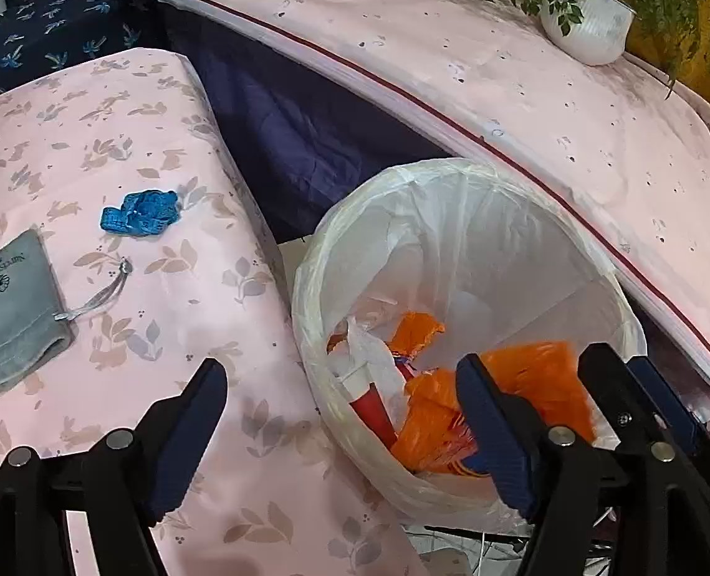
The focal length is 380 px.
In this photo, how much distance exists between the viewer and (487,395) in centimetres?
9.7

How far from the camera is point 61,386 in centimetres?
16.0

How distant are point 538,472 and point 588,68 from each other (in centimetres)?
66.1

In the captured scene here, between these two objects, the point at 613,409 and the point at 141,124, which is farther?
the point at 141,124

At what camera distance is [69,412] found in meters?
0.155

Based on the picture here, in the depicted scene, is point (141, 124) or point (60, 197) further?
point (141, 124)

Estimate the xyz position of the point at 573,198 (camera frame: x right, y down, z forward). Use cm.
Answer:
(17.9, -6.9, 27.0)

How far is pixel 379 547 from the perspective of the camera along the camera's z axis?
0.524ft

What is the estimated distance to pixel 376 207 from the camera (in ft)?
0.853

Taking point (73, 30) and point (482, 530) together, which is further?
point (73, 30)

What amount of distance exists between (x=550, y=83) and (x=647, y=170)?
0.529ft

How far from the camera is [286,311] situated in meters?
0.220

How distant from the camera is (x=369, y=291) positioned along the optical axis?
382mm

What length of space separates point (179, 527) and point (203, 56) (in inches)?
29.25

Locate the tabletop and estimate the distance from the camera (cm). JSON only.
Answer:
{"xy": [238, 526], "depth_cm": 15.3}

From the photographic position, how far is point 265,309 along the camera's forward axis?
208mm

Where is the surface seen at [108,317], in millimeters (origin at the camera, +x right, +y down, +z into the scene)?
(-139, 20, 185)

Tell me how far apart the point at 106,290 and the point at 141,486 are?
0.548 ft
